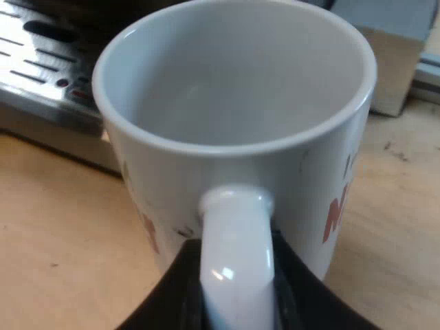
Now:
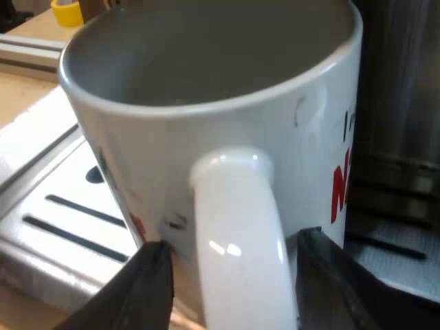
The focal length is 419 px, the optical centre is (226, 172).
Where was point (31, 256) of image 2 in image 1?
out of view
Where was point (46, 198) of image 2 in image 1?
out of view
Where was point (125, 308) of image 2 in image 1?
on the gripper
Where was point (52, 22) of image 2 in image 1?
out of view
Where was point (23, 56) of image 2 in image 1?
out of view
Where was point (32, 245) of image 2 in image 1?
out of view
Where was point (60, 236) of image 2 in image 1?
out of view
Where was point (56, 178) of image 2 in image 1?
out of view
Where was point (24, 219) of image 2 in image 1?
out of view
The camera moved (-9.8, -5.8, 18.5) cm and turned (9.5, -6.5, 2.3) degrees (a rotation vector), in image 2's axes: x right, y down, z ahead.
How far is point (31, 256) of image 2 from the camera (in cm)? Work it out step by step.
Match in image 1: out of view, so can't triangulate
Depth by eye ≈ 19.2 cm
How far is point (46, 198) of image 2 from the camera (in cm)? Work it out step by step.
Match in image 1: out of view, so can't triangulate
Depth by eye ≈ 22.0 cm
